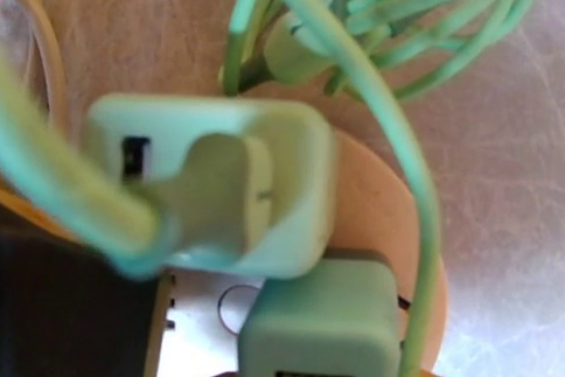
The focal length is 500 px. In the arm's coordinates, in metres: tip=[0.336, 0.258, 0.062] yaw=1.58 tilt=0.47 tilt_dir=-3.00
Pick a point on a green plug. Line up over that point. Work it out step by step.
Green plug: pixel (320, 344)
Going straight down, the gripper lands at: (328, 373)
Error right in the image ≈ 0.000 m
Error up in the image ≈ 0.019 m
Image right, in the arm's axes = (cos(yaw), sin(yaw)) = (cos(1.58), sin(1.58)) = (-0.009, 1.000)
Image up, in the arm's axes = (-sin(yaw), cos(yaw)) = (-1.000, -0.009)
Move = error right · image right + error up · image up = 0.000 · (-0.009, 1.000) + 0.019 · (-1.000, -0.009) = (-0.019, 0.000) m
Target = tip + move = (0.336, 0.258) + (-0.019, 0.000) = (0.317, 0.258) m
Distance to move = √((-0.019)² + 0.000²) = 0.019 m
Lined up before moving (within 0.02 m)? 0.019 < 0.02, so yes
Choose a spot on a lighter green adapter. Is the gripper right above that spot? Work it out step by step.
Lighter green adapter: pixel (302, 155)
Going straight down, the gripper lands at: (328, 373)
Error right in the image ≈ -0.003 m
Error up in the image ≈ 0.046 m
Image right, in the arm's axes = (cos(yaw), sin(yaw)) = (cos(1.58), sin(1.58)) = (-0.009, 1.000)
Image up, in the arm's axes = (-sin(yaw), cos(yaw)) = (-1.000, -0.009)
Move = error right · image right + error up · image up = -0.003 · (-0.009, 1.000) + 0.046 · (-1.000, -0.009) = (-0.046, -0.003) m
Target = tip + move = (0.336, 0.258) + (-0.046, -0.003) = (0.290, 0.255) m
Distance to move = √((-0.046)² + (-0.003)²) = 0.046 m
Lined up (within 0.02 m)? 0.046 ≥ 0.02, so no
